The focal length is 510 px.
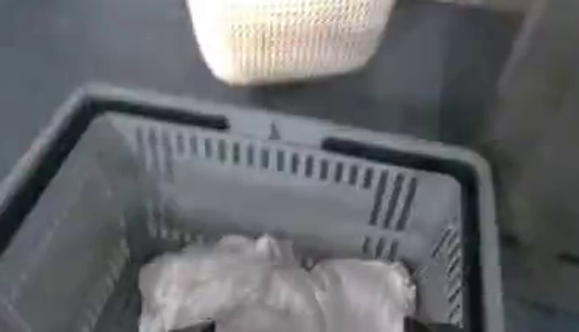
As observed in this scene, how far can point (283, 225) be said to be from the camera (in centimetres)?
59.6

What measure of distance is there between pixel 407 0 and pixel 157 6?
0.564 meters

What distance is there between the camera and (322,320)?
0.541m

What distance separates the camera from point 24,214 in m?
0.447

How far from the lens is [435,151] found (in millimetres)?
496

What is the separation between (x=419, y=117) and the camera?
909mm

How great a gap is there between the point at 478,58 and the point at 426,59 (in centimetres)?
10.4

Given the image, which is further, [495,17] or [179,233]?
[495,17]

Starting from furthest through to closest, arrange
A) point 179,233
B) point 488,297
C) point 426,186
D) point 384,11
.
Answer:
1. point 384,11
2. point 179,233
3. point 426,186
4. point 488,297

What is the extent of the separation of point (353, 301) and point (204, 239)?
20.6cm

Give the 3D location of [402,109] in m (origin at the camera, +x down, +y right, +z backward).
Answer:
(-0.098, 0.201, -0.923)

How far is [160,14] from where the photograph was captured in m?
1.167

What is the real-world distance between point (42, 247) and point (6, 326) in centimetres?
7.8

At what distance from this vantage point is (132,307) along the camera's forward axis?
23.66 inches

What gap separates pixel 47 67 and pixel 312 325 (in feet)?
2.517

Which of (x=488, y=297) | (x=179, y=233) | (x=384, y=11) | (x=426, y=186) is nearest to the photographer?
(x=488, y=297)

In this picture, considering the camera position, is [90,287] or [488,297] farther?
[90,287]

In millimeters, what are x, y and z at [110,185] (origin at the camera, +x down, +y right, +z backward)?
(23, -201, -578)

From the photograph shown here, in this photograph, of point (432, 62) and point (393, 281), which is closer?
point (393, 281)

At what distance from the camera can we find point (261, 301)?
21.23 inches

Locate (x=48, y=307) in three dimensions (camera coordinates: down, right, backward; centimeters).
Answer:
(13.8, -23.3, -48.5)

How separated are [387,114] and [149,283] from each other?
522mm

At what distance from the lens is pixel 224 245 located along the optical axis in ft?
1.937
